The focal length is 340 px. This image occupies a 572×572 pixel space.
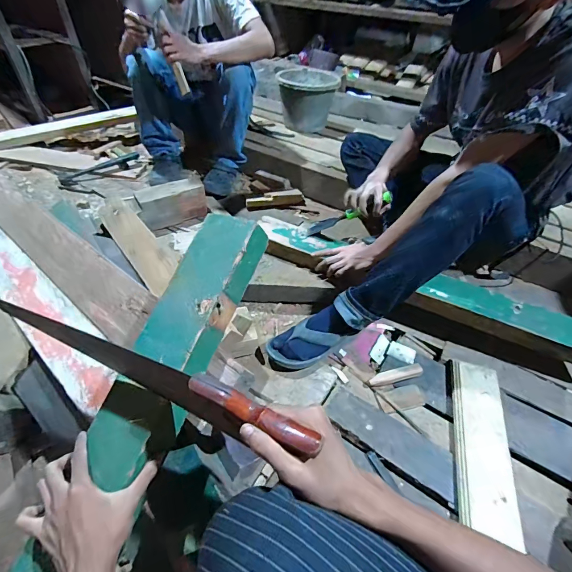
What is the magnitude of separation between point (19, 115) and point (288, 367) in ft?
5.35

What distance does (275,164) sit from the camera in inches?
52.78

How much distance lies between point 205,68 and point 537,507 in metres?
1.54

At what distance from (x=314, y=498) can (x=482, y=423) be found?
1.983 ft

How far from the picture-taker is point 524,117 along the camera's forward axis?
25.42 inches

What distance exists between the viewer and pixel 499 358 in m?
0.88

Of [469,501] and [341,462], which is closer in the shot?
[341,462]

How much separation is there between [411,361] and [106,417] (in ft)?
2.32

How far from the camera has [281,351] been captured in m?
0.84

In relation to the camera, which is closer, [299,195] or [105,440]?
[105,440]

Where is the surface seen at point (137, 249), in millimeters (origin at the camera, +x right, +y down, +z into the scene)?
(-393, -96, 907)

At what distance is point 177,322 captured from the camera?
499 millimetres

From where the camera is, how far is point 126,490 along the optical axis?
408mm

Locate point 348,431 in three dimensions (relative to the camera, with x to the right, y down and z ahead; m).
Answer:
(0.137, 0.318, 0.751)

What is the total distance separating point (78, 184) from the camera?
130.9cm

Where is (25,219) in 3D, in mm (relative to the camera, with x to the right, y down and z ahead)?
(-644, -164, 846)

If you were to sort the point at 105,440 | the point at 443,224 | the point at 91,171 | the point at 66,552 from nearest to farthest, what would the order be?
the point at 66,552 → the point at 105,440 → the point at 443,224 → the point at 91,171

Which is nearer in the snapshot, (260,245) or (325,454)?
(325,454)

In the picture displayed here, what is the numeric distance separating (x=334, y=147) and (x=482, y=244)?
27.72 inches

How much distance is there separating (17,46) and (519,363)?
2036 millimetres

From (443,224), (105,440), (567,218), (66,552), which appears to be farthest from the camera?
(567,218)

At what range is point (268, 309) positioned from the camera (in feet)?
3.20

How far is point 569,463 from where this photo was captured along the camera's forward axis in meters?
0.73
